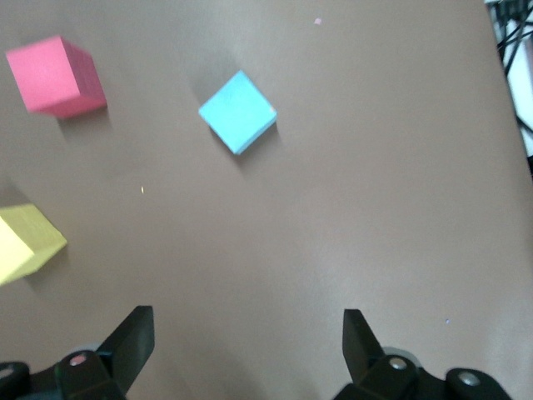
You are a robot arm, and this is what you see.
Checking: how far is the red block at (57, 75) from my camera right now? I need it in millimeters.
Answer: Around 328 mm.
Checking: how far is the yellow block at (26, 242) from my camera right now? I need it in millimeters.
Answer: Around 354 mm.
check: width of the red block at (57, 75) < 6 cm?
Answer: Nope.
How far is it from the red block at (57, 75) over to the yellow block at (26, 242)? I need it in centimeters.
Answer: Around 18.3 cm.
